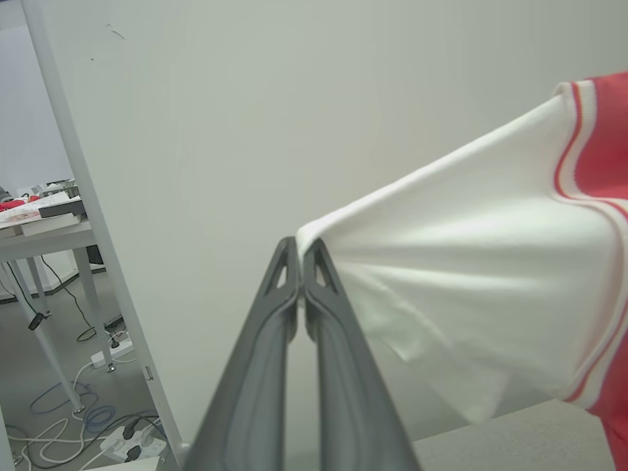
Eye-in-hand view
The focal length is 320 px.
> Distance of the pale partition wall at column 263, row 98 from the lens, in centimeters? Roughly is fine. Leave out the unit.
50
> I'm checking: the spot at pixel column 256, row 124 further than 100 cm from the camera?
no
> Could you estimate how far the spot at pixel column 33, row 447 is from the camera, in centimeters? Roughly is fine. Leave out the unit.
101
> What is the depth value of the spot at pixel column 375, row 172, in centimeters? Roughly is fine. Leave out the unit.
55
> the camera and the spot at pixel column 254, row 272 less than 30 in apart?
yes
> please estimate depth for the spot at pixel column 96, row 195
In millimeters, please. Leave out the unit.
513
